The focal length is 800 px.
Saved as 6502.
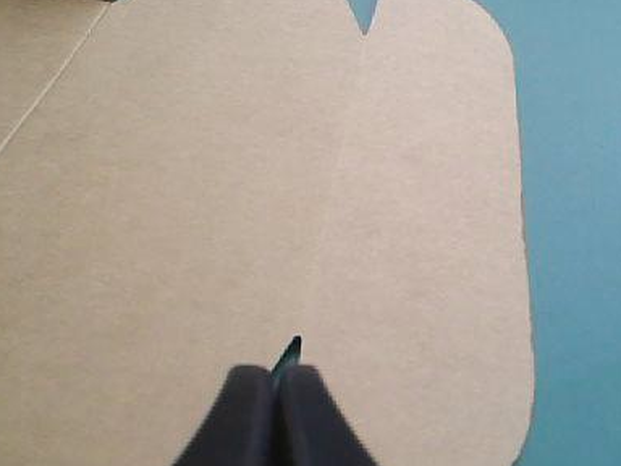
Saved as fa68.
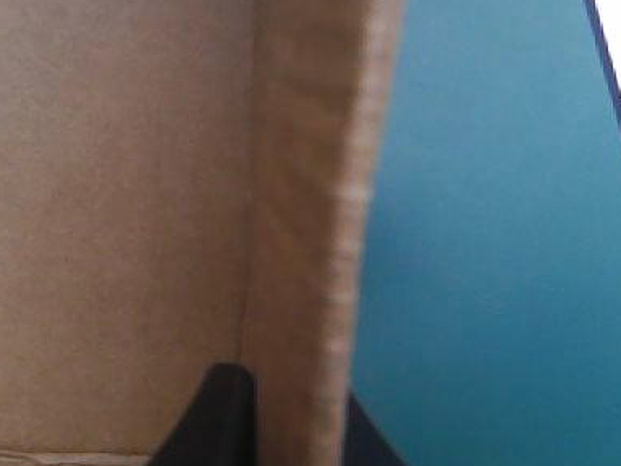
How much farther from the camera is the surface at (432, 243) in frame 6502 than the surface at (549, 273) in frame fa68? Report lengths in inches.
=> 8.4 in.
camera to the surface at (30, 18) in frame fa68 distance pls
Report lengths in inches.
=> Roughly 6.0 in.
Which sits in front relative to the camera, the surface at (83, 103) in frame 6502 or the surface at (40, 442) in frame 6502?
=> The surface at (40, 442) in frame 6502.
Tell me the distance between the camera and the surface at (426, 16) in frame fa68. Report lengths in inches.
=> Roughly 6.9 in.
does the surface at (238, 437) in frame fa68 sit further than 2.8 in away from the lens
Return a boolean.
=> True
